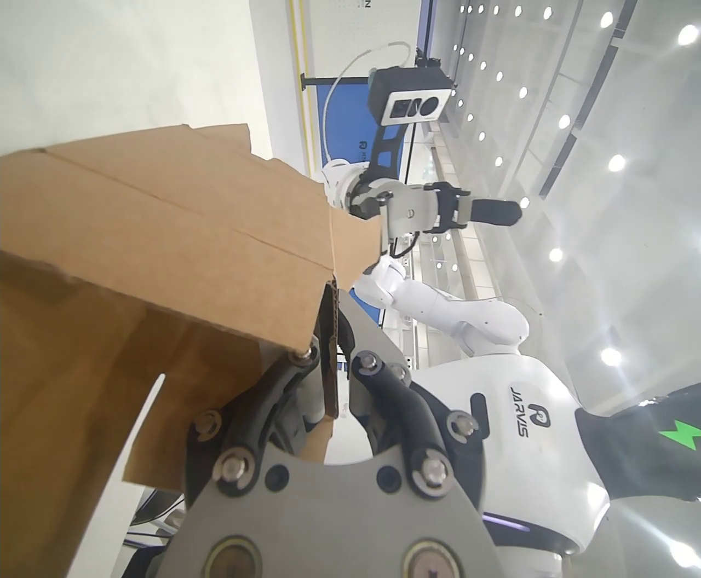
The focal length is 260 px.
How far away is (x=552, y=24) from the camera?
384.8 cm

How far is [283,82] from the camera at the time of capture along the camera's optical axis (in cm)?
208.9

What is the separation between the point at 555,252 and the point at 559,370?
2.009 metres

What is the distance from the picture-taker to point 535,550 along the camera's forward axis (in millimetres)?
310

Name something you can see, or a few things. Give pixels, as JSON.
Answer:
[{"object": "carton", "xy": [163, 236]}]

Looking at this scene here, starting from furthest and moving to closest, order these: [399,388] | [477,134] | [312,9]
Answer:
[477,134], [312,9], [399,388]

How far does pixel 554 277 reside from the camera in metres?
4.437

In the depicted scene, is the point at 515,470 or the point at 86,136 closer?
the point at 86,136

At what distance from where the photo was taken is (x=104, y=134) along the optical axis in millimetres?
227

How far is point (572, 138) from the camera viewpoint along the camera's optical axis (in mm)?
3981

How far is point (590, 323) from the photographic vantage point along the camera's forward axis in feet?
12.473

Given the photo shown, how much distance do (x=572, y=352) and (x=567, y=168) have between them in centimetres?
303.9

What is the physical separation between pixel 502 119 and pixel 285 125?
18.224 ft

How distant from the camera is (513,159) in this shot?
5.203 meters

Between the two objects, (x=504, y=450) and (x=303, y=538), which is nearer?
(x=303, y=538)

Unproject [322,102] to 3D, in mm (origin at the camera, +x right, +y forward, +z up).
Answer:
(-131, 2616, 1959)

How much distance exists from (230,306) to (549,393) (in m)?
0.504

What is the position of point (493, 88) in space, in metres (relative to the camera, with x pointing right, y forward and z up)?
(3.509, 5.479, 4.545)
